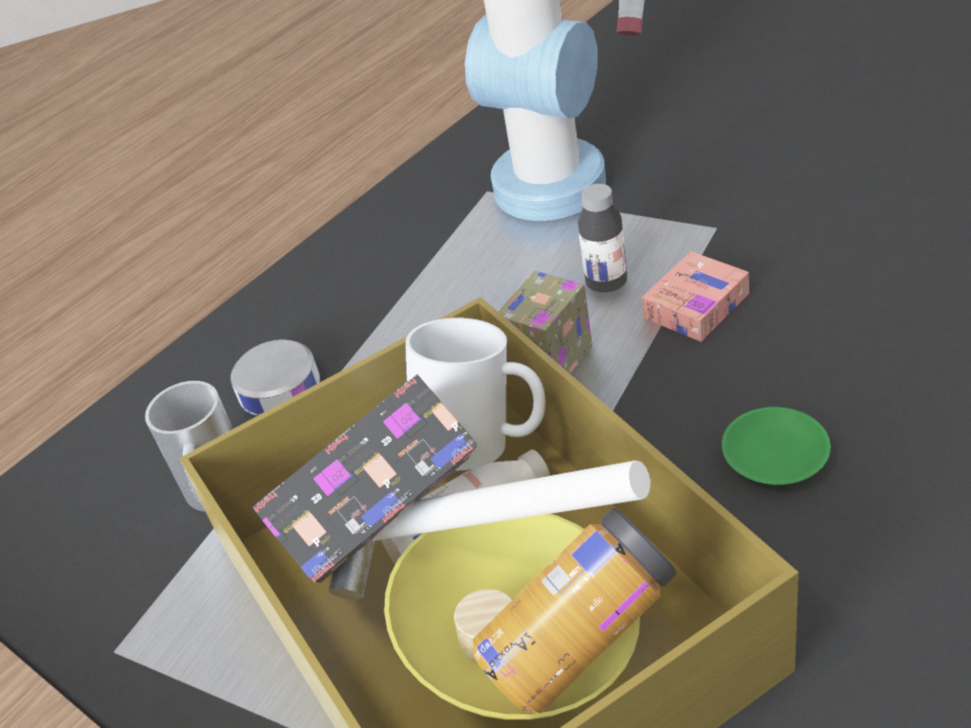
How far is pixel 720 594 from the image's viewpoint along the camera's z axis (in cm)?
87.9

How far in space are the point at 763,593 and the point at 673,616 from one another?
0.484 ft

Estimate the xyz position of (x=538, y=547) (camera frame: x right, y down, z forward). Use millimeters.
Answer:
(41, 141, 880)

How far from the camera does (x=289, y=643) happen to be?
85.1cm

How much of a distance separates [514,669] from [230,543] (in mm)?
277

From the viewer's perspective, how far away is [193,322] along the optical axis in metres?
2.658

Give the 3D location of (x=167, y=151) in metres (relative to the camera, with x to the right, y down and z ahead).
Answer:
(-0.914, -0.612, 3.281)

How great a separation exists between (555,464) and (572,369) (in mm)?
125

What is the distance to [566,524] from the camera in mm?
872

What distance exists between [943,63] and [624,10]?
0.407 meters

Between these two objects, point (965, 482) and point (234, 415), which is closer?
point (965, 482)

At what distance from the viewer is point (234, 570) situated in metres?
1.002

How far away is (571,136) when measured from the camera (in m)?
1.286

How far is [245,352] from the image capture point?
122.6 cm

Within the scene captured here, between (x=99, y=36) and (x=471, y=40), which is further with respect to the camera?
(x=99, y=36)

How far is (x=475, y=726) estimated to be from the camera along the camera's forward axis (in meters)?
0.849

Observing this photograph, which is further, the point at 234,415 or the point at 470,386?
the point at 234,415

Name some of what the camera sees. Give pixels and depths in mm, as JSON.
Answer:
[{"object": "jar", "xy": [572, 612], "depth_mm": 726}, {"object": "box", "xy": [695, 296], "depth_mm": 1129}]
